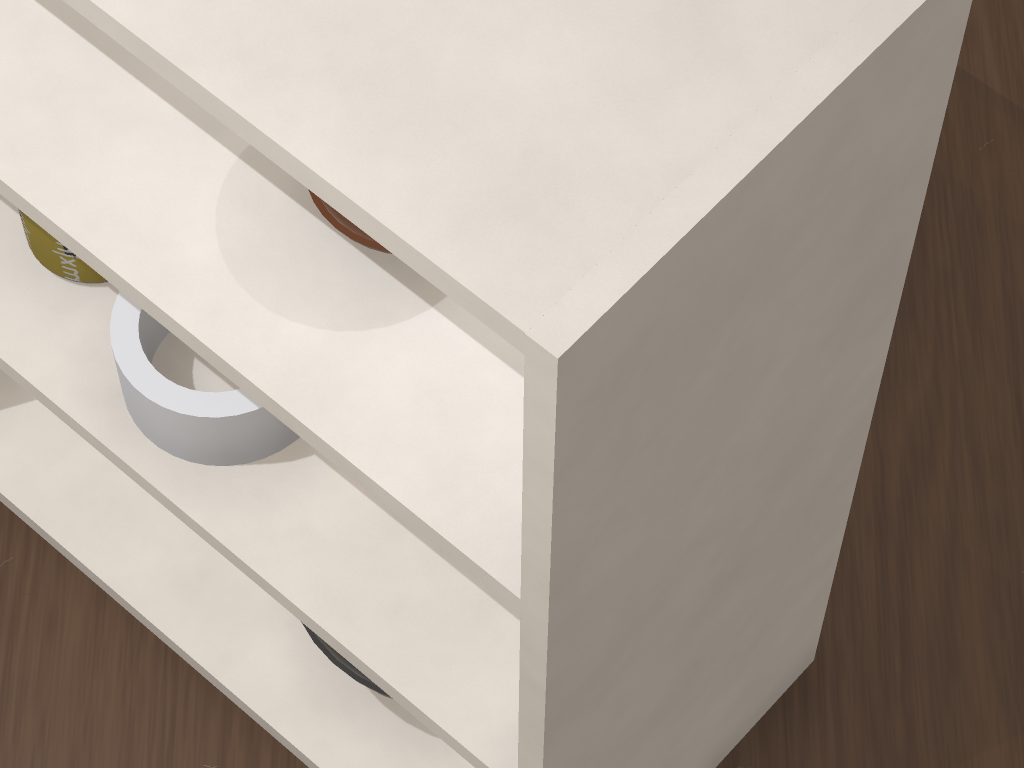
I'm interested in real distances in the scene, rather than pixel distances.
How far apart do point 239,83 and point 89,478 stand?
0.64 metres

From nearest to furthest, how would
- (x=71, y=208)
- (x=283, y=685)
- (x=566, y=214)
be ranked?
(x=566, y=214), (x=71, y=208), (x=283, y=685)

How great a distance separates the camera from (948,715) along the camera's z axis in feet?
4.92

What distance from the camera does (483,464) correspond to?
3.616 feet

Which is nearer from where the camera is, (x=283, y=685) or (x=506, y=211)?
(x=506, y=211)

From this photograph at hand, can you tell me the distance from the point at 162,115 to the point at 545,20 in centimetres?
27.8

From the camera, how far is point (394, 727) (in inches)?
58.24

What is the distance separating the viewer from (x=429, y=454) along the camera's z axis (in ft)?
3.62

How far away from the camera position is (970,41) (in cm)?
172.8

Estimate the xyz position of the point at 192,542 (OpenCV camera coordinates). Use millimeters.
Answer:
(-178, 88, 1534)

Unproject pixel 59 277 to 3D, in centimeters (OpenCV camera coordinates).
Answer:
(-22.7, -5.3, 138.3)

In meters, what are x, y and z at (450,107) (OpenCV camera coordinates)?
(-0.021, -0.095, 0.943)

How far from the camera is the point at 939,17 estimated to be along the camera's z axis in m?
0.99

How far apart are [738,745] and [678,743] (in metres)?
0.12

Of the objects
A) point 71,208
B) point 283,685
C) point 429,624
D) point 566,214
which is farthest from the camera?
point 283,685

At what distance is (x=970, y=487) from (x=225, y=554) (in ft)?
1.55

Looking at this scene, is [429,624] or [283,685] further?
[283,685]

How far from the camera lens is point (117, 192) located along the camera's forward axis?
1167 mm

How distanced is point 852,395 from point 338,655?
0.36m

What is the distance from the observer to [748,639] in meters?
1.36

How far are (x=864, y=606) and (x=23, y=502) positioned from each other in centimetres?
47.4

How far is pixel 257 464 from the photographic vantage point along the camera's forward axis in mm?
1330
